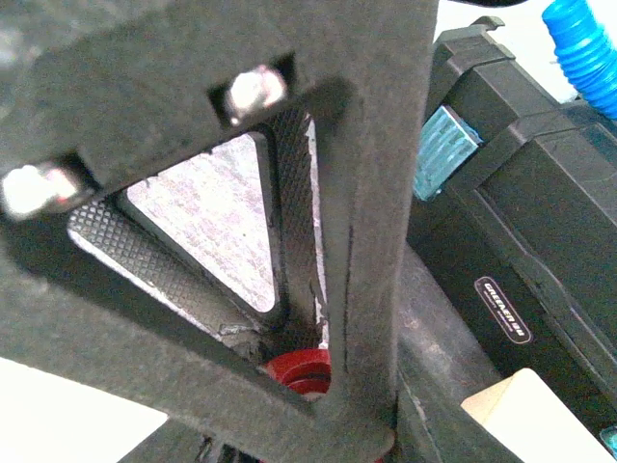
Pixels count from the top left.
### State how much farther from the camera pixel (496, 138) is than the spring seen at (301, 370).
6.9 in

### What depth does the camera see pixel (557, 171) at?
9.5 in

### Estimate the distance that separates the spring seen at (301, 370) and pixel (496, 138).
9.5 in

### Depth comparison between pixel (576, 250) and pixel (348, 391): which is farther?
pixel (576, 250)

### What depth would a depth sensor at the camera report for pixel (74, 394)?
8.9 in

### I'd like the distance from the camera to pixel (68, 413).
8.7 in

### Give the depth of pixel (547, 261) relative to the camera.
10.3 in

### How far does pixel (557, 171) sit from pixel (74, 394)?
13.2 in

